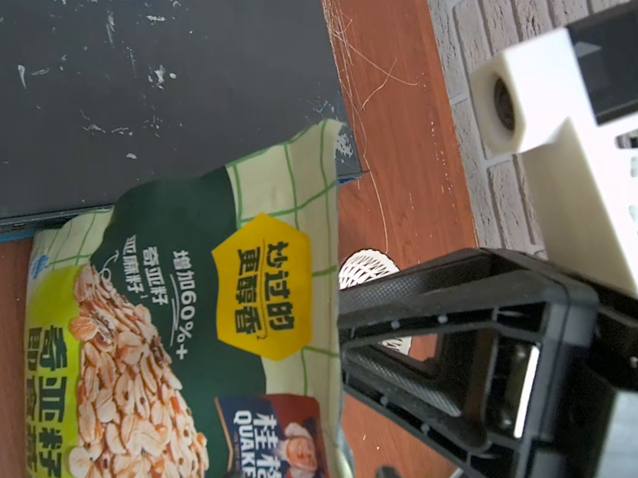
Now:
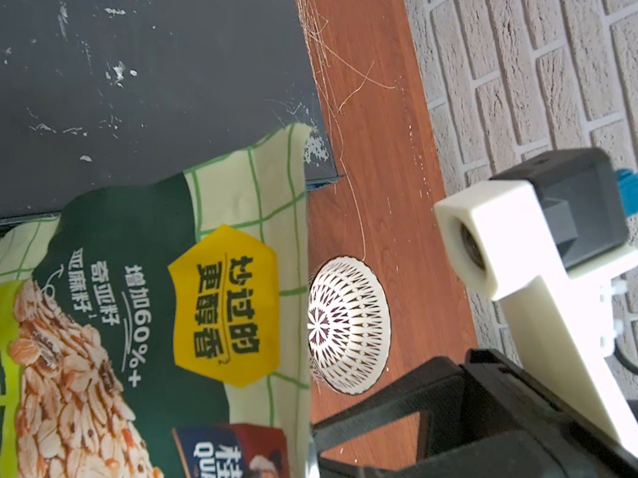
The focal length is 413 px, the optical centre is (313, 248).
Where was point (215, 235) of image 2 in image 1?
[254, 222]
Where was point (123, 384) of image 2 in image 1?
[172, 356]
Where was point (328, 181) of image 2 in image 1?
[352, 176]
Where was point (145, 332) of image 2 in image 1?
[191, 310]
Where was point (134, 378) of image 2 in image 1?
[181, 351]
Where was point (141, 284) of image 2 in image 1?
[187, 267]
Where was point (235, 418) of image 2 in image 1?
[271, 388]
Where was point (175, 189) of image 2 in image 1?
[217, 181]
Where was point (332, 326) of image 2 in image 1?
hidden
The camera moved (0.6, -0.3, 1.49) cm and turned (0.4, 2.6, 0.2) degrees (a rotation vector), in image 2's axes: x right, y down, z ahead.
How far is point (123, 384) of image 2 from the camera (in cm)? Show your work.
Same point in image 1: (172, 356)
Lens distortion: small, but non-square pixels can throw off triangulation
Estimated depth ≈ 14.2 cm
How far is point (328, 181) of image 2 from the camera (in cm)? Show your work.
Same point in image 1: (352, 176)
Lens distortion: small
Corrected for the turn = (352, 176) rotated by (-0.4, -2.6, -0.2) degrees = (333, 179)
Shift in x = 333 − 328 = 5 px, too small to triangulate
Estimated depth ≈ 39.7 cm
